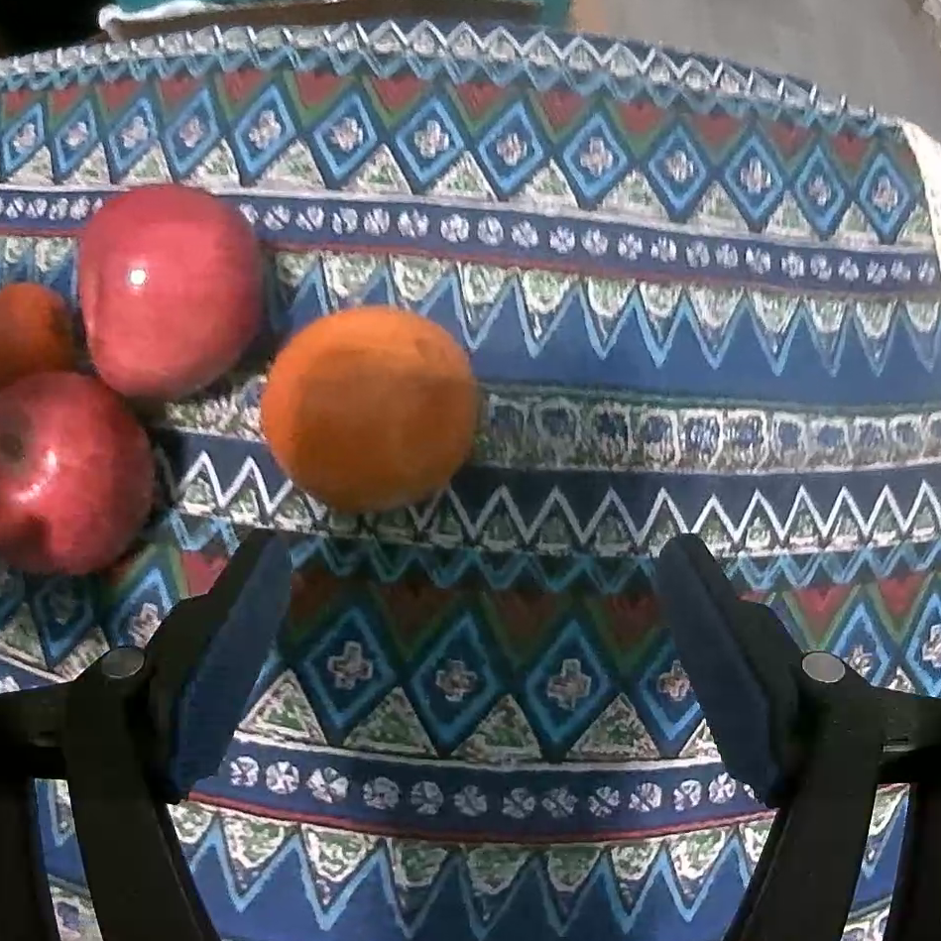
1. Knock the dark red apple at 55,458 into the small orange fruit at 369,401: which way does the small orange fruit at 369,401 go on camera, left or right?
right
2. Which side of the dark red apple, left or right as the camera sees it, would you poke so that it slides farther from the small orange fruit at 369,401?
right
